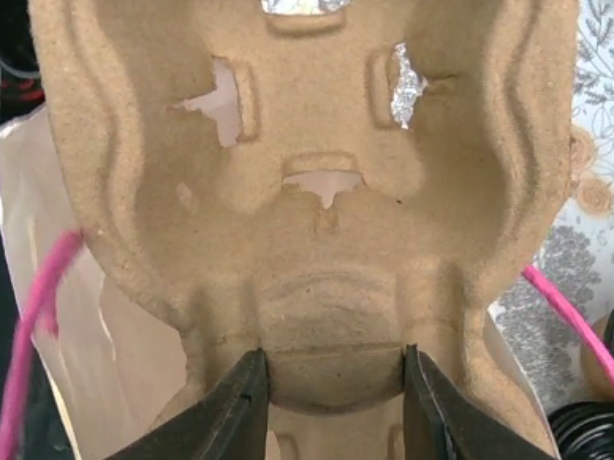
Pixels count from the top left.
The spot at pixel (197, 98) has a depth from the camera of 16.4cm.
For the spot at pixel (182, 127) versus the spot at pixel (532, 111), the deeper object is the spot at pixel (182, 127).
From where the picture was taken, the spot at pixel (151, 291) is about 13.6cm away.
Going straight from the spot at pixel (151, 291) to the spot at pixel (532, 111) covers 8.8cm.
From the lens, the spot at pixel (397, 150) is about 16.5cm away.
